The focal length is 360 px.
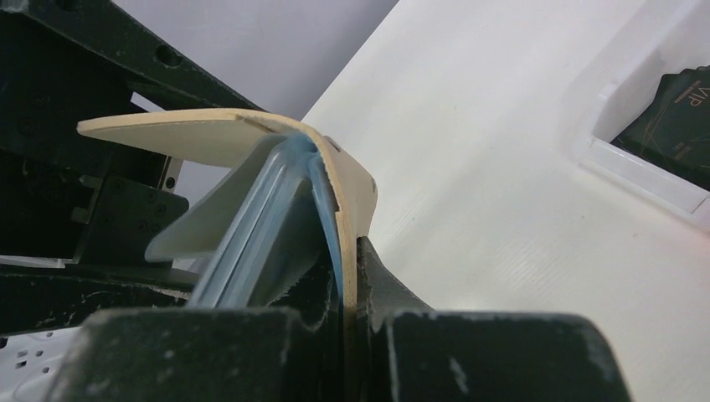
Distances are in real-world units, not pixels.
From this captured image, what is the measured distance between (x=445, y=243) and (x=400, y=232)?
0.062 meters

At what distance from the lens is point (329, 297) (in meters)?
0.084

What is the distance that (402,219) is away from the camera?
0.461 metres

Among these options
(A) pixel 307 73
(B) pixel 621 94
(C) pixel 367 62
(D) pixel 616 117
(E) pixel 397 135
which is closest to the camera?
(B) pixel 621 94

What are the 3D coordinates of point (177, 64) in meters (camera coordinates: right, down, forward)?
(-0.068, -0.053, 0.138)

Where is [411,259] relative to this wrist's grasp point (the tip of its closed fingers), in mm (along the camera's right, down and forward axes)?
(72, 52, 287)

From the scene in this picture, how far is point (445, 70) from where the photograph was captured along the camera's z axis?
0.499m

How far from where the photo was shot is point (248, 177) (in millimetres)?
113

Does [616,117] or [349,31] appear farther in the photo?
[349,31]

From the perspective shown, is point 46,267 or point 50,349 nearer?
point 46,267

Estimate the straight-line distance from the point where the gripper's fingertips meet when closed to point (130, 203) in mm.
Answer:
100

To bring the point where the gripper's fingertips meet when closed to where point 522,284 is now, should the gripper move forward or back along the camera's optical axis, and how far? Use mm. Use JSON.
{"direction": "forward", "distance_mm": 211}

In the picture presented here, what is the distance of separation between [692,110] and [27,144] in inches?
17.75

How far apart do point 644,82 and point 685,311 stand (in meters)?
0.198

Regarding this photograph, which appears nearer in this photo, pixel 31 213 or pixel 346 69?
pixel 31 213

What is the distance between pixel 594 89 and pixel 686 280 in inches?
8.07

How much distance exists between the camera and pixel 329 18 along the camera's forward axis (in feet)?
1.957

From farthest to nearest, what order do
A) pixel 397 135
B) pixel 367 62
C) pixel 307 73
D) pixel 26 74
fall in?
pixel 307 73 > pixel 367 62 > pixel 397 135 > pixel 26 74

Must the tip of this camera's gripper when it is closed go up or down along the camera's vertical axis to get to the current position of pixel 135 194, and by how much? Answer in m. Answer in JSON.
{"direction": "up", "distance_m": 0.020}

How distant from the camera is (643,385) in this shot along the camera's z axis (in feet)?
0.946

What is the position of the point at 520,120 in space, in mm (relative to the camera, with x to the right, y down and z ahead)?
(193, -95, 417)

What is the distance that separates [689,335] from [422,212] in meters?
0.261

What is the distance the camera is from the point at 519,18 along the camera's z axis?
0.462 m

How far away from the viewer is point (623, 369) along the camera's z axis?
0.298 m

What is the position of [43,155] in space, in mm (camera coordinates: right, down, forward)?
(-108, -16, 125)

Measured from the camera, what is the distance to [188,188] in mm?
651
